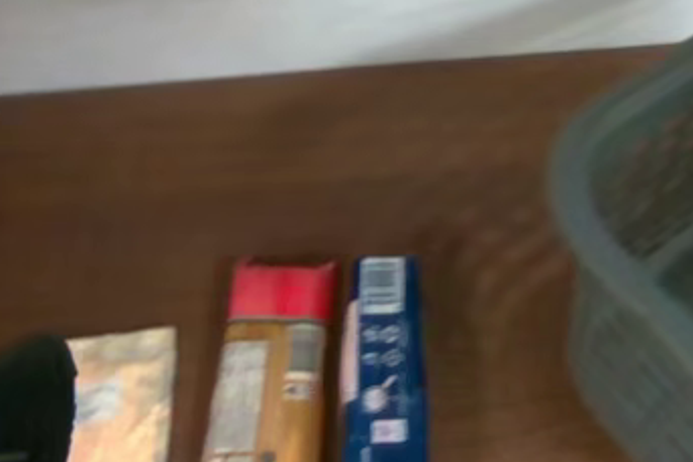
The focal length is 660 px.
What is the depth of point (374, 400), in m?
0.456
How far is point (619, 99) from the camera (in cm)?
34.6
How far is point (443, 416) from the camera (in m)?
0.515
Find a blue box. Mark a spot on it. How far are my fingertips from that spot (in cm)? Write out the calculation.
Where the fingertips would meet: at (434, 366), depth ≈ 9.5 cm
Blue box: at (382, 362), depth ≈ 47.1 cm
Ahead = object depth - fingertip depth = 47.1 - 9.5 = 37.6 cm
Right of the fingertips ≈ -4.1 cm
Down from the fingertips ≈ 13.0 cm
Total distance = √(ahead² + right² + down²) = √(37.6² + (-4.1)² + 13.0²) = 40.0 cm
